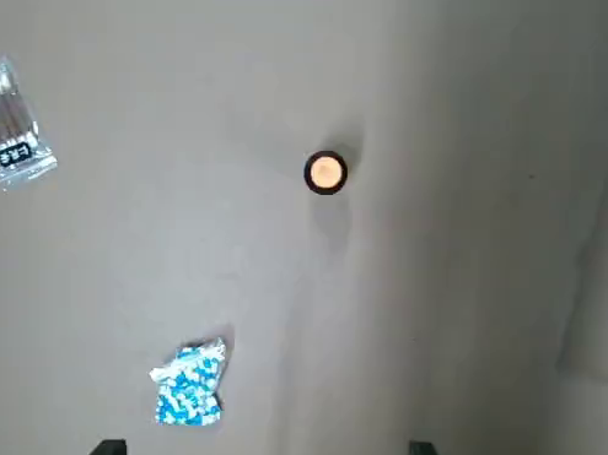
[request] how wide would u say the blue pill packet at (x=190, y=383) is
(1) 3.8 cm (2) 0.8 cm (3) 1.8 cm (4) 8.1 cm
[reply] (4) 8.1 cm
